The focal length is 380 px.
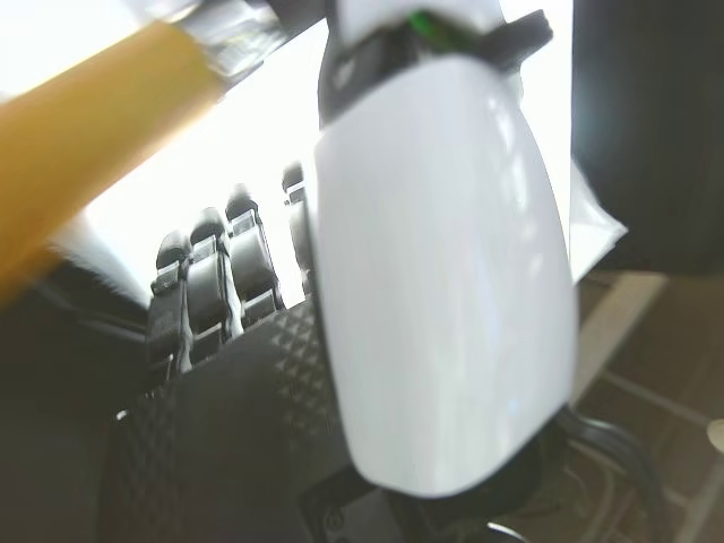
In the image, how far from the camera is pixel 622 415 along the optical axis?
1.74m

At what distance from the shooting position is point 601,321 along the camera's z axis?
71.32 inches

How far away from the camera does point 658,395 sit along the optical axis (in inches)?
69.11

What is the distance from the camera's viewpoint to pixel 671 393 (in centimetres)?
175.8

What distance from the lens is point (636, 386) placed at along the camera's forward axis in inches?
69.39

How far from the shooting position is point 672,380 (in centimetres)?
176.8

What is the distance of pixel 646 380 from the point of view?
1767mm
